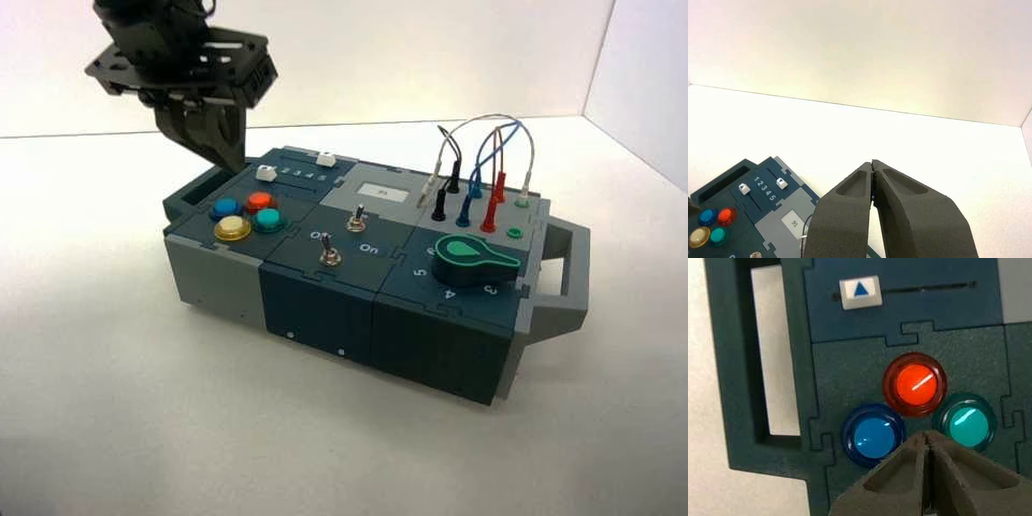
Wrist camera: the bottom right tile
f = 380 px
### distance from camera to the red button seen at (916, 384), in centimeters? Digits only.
18.9

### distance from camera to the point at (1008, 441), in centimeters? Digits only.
19.7

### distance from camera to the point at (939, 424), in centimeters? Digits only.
19.4

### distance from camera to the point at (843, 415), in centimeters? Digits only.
19.9

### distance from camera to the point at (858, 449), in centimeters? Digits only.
19.2

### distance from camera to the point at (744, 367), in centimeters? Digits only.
20.0

